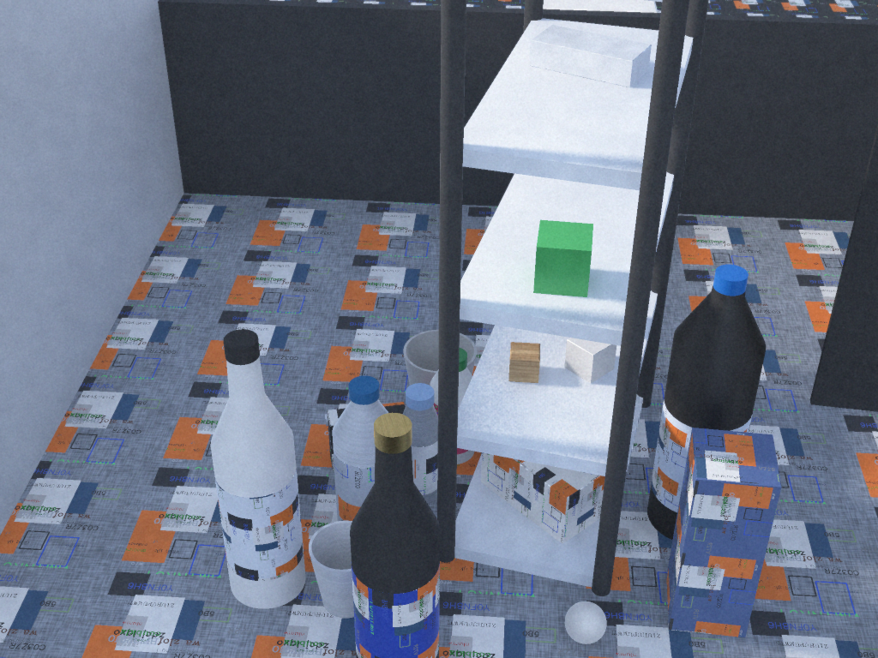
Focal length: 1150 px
Query: Camera-to-bottle seen at x=395, y=555 range?
(A) 93 centimeters
(B) 170 centimeters
Result: A
Query: How far is the box seen at x=721, y=530 from me, looking through this camera?
(A) 225 centimeters
(B) 103 centimeters
Result: B
Query: Camera distance of the point at x=229, y=468?
(A) 103 centimeters
(B) 183 centimeters
Result: A
Query: what depth is the point at x=676, y=182 at
(A) 122 centimeters
(B) 59 centimeters
Result: A
Query: The point at x=4, y=158 — depth?
(A) 29 centimeters
(B) 118 centimeters
(C) 238 centimeters
(D) 59 centimeters
Result: B
